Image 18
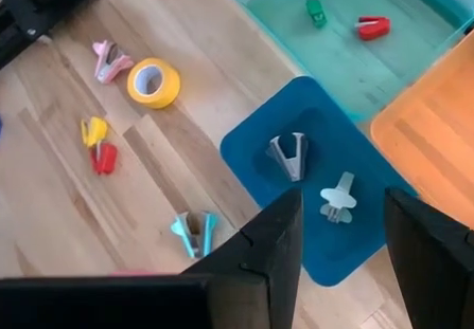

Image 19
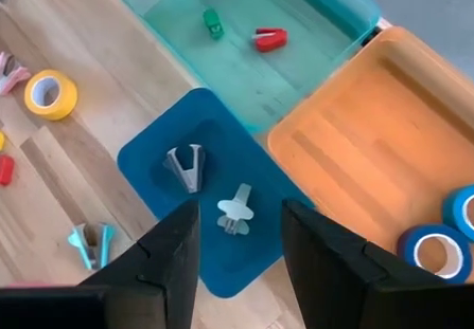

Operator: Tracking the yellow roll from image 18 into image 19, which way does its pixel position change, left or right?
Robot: Left
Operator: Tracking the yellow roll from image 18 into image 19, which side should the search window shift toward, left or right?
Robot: Left
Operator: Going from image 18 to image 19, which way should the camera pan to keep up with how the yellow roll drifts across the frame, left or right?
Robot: Left
